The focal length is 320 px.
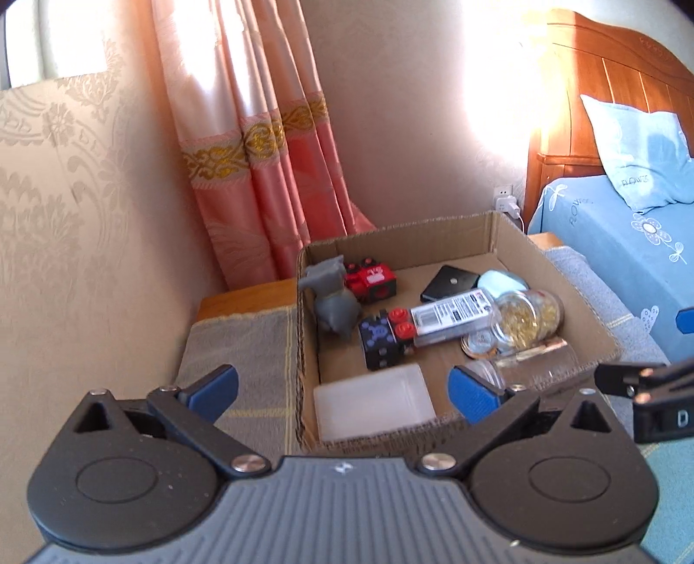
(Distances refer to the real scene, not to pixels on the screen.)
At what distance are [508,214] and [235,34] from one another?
1.125 meters

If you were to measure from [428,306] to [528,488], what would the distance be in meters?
0.276

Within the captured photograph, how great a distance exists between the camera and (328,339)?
327 mm

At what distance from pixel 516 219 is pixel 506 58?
0.607 metres

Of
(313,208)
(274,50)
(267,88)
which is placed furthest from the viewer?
(313,208)

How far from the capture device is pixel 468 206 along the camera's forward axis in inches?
43.75

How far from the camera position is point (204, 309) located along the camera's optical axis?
1.398 feet

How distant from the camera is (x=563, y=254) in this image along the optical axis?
1.291 feet

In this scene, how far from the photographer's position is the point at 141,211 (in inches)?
12.92

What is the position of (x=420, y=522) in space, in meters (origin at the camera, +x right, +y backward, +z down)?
(0.013, -0.043, 0.039)

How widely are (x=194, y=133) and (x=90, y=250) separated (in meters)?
0.231

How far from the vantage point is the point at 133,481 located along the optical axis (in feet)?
0.150

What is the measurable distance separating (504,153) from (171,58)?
3.548 feet

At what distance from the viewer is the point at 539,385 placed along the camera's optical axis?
17.6 cm

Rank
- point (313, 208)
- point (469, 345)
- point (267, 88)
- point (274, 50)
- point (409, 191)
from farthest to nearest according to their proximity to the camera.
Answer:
point (409, 191) > point (313, 208) > point (274, 50) > point (267, 88) > point (469, 345)

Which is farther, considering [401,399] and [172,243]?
[172,243]

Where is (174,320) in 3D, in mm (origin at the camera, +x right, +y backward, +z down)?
(-219, -378, 37)

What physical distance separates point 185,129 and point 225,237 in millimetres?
185

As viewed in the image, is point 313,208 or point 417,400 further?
point 313,208

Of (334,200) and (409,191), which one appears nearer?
(334,200)

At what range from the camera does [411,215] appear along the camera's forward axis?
1.108m

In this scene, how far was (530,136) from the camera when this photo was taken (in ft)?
2.794

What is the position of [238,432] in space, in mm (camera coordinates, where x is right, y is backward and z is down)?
(-95, -265, 128)
